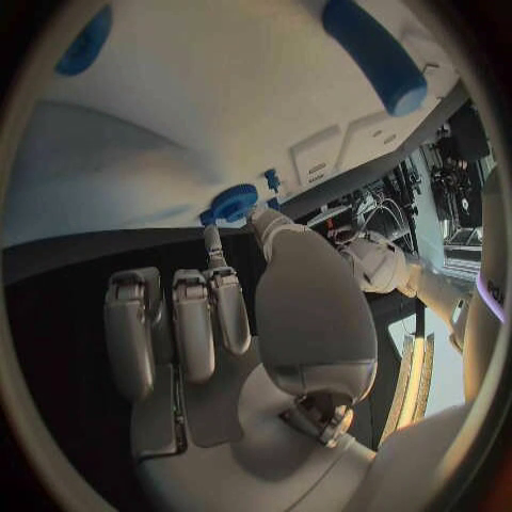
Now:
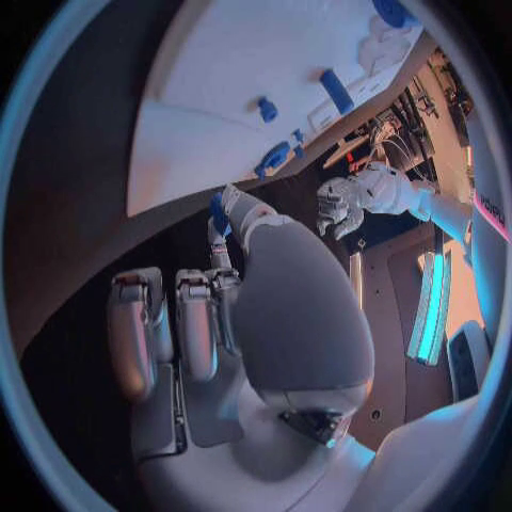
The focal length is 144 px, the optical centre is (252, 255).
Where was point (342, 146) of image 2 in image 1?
[325, 212]
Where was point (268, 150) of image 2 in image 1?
[219, 192]
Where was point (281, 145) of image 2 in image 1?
[240, 188]
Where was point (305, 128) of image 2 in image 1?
[285, 171]
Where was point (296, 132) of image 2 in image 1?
[267, 174]
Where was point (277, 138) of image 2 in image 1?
[234, 173]
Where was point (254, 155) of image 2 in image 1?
[190, 193]
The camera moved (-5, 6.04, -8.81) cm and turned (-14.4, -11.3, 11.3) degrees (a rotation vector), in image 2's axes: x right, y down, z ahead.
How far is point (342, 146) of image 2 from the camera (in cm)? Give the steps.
Same point in image 1: (325, 212)
Lens distortion: too large to triangulate
Depth by eye ≈ 122.5 cm
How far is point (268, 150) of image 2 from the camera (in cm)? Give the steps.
Same point in image 1: (219, 192)
Lens distortion: too large to triangulate
Depth by eye ≈ 22.7 cm
